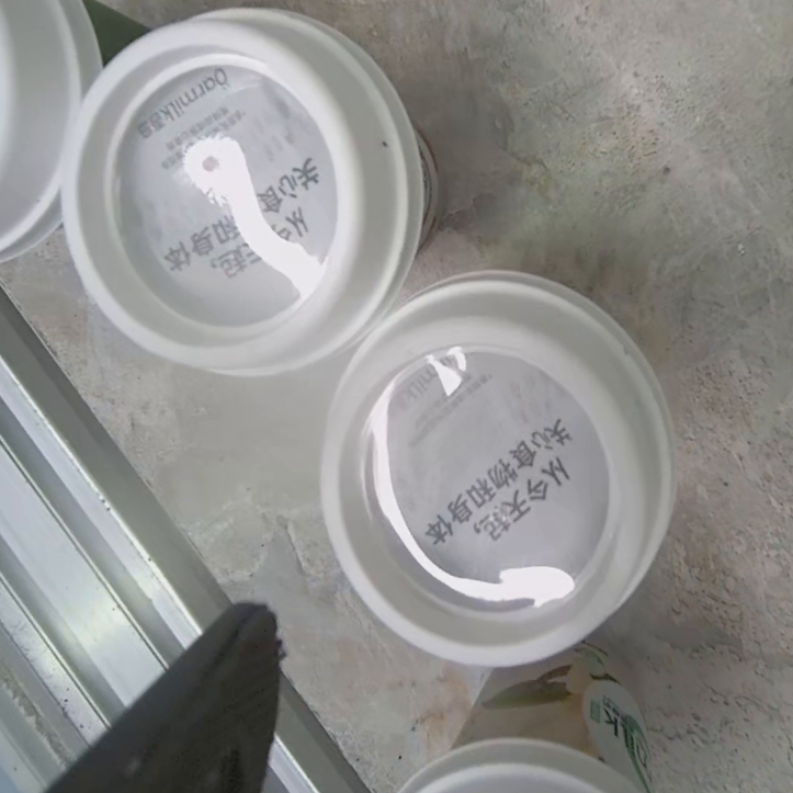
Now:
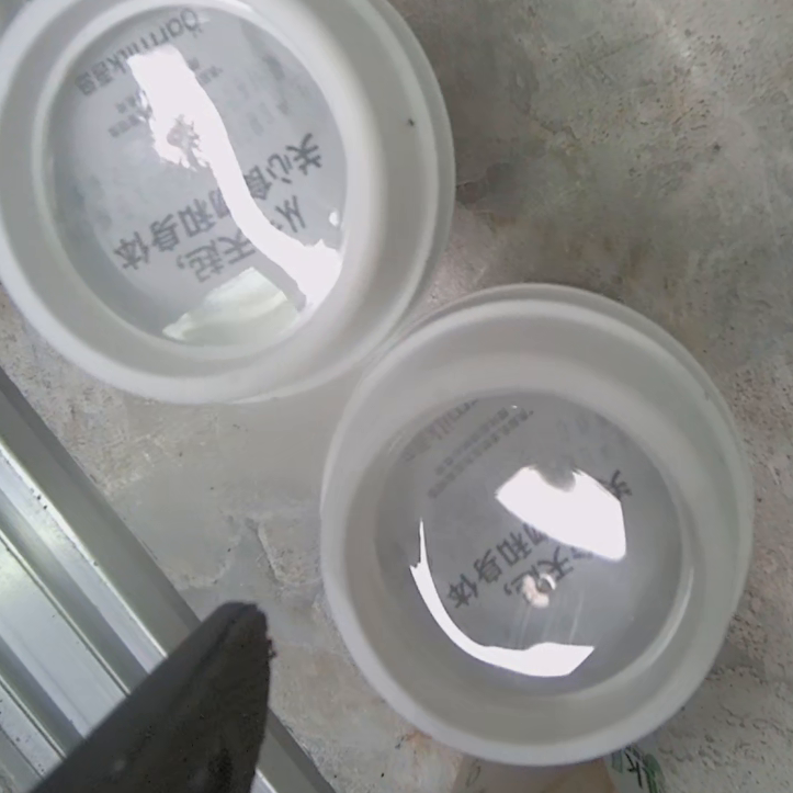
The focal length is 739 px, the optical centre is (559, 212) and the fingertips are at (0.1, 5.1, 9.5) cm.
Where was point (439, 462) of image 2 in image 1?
[416, 418]
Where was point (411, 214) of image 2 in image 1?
[386, 214]
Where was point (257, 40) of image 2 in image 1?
[270, 89]
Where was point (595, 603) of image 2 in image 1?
[547, 538]
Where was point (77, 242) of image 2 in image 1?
[136, 251]
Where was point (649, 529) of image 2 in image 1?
[586, 469]
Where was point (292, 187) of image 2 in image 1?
[297, 200]
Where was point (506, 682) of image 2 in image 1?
[474, 604]
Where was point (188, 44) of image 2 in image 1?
[219, 95]
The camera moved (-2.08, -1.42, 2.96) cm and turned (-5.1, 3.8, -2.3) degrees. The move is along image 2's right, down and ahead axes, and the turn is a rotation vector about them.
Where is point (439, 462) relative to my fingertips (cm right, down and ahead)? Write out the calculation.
In image 1: (416, 418)
Lens distortion: small
Without the rotation = (416, 418) rotated by (5.1, -3.8, 2.3) degrees = (361, 344)
Disparity in y = 344 - 462 = -118 px
Pixels from centre = 344 - 212 = 132 px
Depth = (focal length · move down - pixels from centre · move ahead) / disparity = (739 · (-1.42) - 132 · 2.96) / (-118) = (-1049.38 - 390.72) / (-118) = -1440.1 / (-118) = 12.2 cm
Right of the camera ≈ -2.0 cm
Down from the camera ≈ 3.8 cm
Offset = (right, down, depth) - fingertips = (-2.0, 3.8, 12.2) - (0.1, 5.1, 9.5) = (-2.1, -1.3, 2.7) cm
If I closed now, would that point be between the fingertips? no
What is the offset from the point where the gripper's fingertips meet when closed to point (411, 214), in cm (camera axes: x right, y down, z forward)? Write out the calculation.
In image 1: (386, 214)
Lens distortion: small
Without the rotation = (386, 214) rotated by (5.1, -3.8, 2.3) degrees = (334, 139)
Disparity in x = 334 - 411 = -77 px
Pixels from centre = 334 - 559 = -225 px
Depth = (focal length · move right - pixels from centre · move ahead) / disparity = (739 · (-2.08) - (-225) · 2.96) / (-77) = (-1537.12 - (-666)) / (-77) = -871.12 / (-77) = 11.3 cm
Right of the camera = (x - centre x) · depth / focal length = (411 - 559) · 11.3 / 739 = -2.3 cm
Down from the camera = (y - centre y) · depth / focal length = (214 - 212) · 11.3 / 739 = 0.0 cm
Offset = (right, down, depth) - fingertips = (-2.3, 0.0, 11.3) - (0.1, 5.1, 9.5) = (-2.4, -5.1, 1.8) cm
If I closed now, would that point be between the fingertips? no
